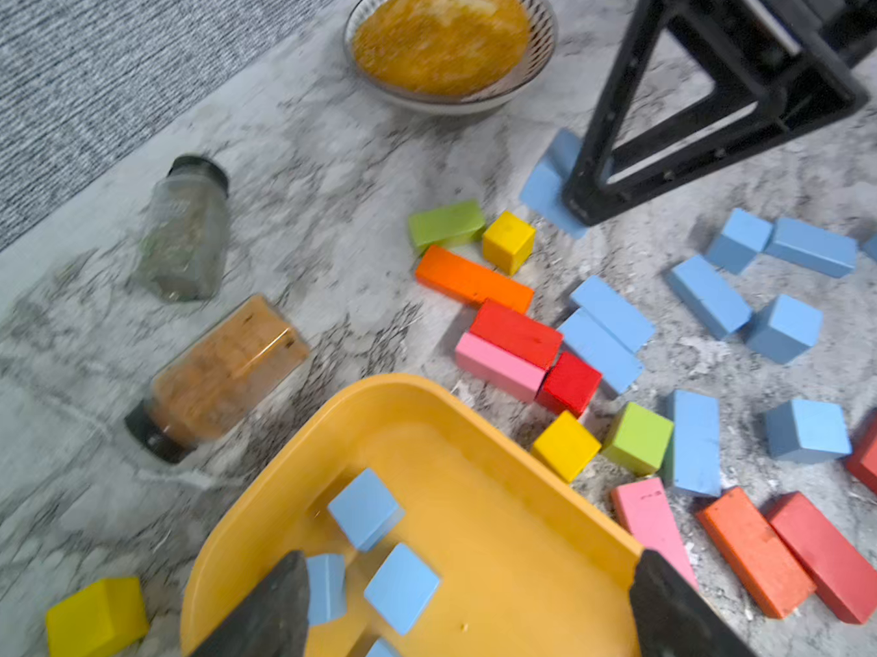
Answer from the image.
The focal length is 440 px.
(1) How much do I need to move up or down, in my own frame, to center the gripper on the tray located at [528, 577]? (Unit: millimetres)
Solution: Down by 146 mm
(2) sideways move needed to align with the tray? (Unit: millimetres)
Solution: Right by 38 mm
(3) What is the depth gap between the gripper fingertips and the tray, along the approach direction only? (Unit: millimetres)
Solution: Roughly 100 mm
